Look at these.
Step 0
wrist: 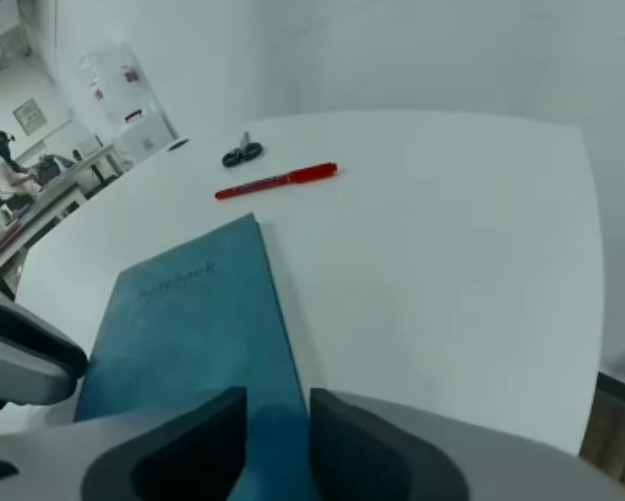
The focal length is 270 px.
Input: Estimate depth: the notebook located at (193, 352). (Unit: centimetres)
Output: 13.5 centimetres
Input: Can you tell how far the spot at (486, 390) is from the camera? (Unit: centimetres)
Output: 10.2 centimetres
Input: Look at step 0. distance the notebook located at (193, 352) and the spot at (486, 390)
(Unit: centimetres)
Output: 14.8 centimetres
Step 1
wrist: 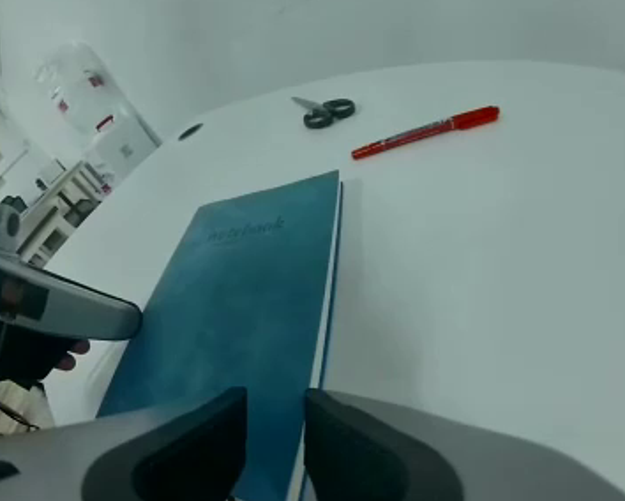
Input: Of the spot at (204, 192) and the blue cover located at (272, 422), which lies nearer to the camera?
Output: the blue cover located at (272, 422)
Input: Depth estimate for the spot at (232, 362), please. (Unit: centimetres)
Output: 12.9 centimetres
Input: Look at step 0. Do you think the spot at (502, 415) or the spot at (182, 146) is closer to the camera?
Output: the spot at (502, 415)
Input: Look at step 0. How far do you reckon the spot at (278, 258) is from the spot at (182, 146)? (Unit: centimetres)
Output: 57.3 centimetres
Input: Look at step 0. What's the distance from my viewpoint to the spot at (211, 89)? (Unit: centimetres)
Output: 90.7 centimetres
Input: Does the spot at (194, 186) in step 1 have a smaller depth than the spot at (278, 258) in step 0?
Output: no
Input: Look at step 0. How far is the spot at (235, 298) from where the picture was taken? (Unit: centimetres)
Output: 15.3 centimetres
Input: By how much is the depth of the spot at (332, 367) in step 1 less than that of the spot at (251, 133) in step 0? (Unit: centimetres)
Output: 35.5 centimetres
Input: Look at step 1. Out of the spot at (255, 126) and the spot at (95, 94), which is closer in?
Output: the spot at (255, 126)
